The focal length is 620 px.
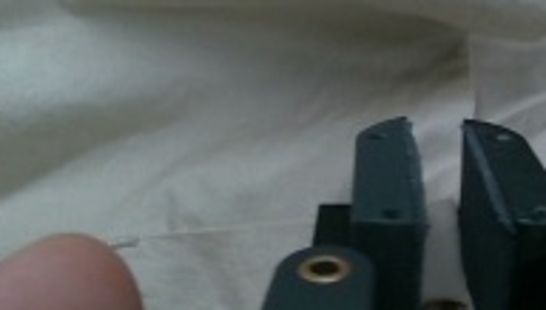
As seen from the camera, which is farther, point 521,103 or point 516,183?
point 521,103

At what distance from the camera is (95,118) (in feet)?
0.467

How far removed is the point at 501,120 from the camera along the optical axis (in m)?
0.140

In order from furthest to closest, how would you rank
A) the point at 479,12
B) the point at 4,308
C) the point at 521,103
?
the point at 521,103, the point at 479,12, the point at 4,308

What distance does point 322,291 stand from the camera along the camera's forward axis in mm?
69

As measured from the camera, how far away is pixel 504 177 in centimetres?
8.2

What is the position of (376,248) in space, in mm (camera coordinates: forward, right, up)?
(77, 13, -12)

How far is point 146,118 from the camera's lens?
146 millimetres

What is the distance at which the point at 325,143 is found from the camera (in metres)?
0.145

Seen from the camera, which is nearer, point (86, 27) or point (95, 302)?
point (95, 302)

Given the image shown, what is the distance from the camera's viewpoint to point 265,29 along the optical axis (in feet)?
0.489

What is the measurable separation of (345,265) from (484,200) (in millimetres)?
24

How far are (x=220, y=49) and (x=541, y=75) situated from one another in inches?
3.16

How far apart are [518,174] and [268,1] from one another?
75 millimetres

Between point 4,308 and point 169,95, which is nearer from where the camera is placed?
point 4,308

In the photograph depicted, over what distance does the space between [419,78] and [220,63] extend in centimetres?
4.9

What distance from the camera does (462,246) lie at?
9.4 centimetres

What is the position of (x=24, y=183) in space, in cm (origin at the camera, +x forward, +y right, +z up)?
(14.0, -5.1, -0.6)

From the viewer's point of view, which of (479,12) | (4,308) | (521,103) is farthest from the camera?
(521,103)

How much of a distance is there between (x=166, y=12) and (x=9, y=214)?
0.055 m

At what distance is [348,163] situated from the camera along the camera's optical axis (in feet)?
0.462

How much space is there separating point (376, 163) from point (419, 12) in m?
0.049

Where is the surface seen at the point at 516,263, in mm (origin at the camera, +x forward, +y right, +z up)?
(72, 30, -13)
